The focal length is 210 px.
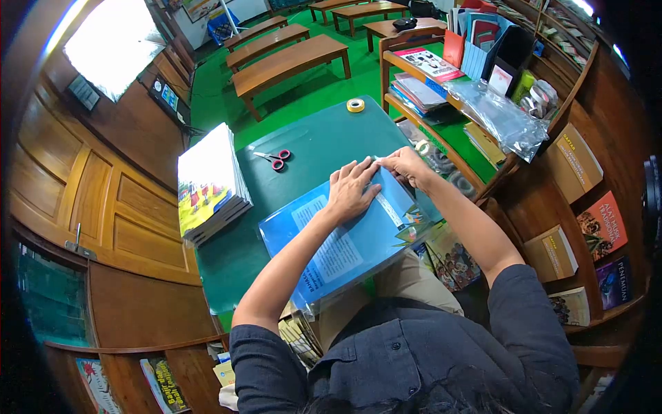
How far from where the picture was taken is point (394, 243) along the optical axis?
368mm

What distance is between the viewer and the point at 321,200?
43.8cm

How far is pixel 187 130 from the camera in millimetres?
1418

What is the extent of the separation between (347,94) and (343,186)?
130.1 cm

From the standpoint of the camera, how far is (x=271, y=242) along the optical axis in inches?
16.20

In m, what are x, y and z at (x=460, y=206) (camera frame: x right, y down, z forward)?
(0.208, -0.005, 0.306)

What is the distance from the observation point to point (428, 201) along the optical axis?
386 millimetres

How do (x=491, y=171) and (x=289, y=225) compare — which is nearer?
(x=289, y=225)

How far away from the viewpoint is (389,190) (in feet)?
1.334

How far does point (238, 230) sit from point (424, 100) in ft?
2.960

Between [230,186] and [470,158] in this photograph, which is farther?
[470,158]

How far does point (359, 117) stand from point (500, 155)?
675mm

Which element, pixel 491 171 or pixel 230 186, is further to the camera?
pixel 491 171

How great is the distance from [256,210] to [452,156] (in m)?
0.797

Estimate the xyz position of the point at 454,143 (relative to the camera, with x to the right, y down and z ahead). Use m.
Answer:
(0.553, -0.303, 0.824)

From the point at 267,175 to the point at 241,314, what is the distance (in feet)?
1.120

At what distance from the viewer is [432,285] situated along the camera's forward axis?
1.639ft

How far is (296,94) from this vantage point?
65.00 inches

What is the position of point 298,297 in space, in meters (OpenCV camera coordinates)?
(-0.068, 0.167, 0.373)

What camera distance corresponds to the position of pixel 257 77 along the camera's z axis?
4.377ft

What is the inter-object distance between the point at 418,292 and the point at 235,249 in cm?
45.5
